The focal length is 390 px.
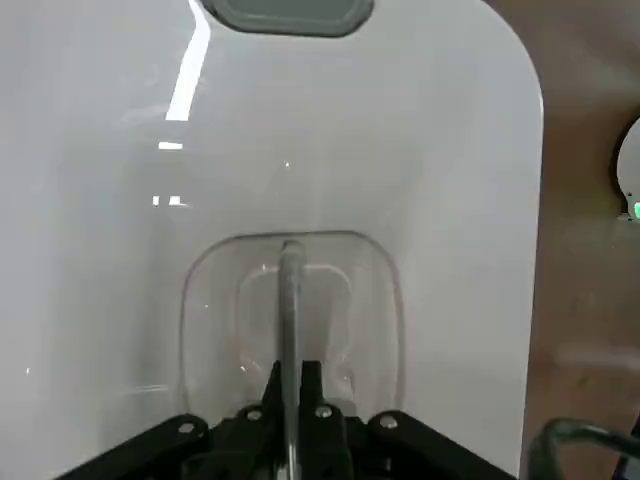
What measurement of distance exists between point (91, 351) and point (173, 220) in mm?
60

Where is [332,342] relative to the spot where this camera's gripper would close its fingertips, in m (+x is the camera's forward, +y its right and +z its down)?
(0.010, 0.013, -0.012)

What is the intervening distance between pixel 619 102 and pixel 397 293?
562 millimetres

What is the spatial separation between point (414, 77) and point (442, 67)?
12 mm

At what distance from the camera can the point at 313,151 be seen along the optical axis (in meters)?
0.153

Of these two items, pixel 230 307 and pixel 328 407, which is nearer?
pixel 328 407

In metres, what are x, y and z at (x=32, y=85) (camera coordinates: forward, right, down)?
(0.131, -0.098, -0.053)

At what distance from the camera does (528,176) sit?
16.7 centimetres

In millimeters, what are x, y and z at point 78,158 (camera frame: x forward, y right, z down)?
(140, -88, -30)

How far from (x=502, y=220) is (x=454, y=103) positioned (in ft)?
0.178

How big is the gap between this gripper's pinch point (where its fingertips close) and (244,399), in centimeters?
2.9

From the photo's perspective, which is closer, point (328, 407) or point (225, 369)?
point (328, 407)

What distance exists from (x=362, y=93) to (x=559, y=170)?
500 mm

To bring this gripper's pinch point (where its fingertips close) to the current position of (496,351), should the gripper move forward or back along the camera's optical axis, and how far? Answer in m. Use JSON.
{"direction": "forward", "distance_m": 0.020}

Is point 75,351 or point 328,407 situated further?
point 75,351

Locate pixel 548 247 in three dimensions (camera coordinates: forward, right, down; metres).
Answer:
(0.568, 0.336, 0.009)

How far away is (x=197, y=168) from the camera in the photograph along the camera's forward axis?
149mm

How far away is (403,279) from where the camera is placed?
0.165m

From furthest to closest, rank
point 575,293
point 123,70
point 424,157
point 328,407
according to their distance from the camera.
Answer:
point 575,293, point 424,157, point 123,70, point 328,407

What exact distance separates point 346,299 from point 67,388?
114mm

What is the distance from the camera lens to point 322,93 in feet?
0.489

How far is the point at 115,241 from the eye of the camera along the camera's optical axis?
0.147 metres

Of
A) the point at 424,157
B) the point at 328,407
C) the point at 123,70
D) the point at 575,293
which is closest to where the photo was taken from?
the point at 328,407

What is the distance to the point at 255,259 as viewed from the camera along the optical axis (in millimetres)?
159

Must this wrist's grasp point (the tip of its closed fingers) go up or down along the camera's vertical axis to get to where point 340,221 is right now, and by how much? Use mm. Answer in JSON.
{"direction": "up", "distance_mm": 63}

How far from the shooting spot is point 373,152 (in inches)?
6.12

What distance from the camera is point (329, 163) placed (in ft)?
0.507
